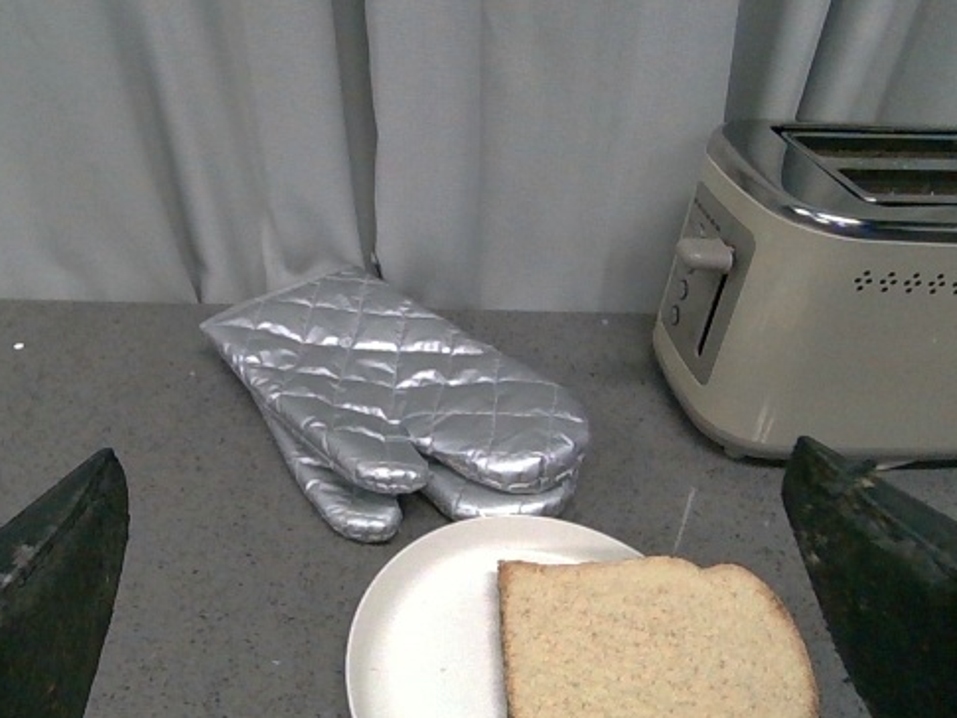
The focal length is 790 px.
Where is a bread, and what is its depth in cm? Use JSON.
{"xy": [652, 667], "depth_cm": 36.9}
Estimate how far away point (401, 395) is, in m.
0.530
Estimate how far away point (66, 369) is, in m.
0.591
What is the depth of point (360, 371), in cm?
54.8
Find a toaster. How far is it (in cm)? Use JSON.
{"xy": [831, 310], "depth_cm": 44.2}
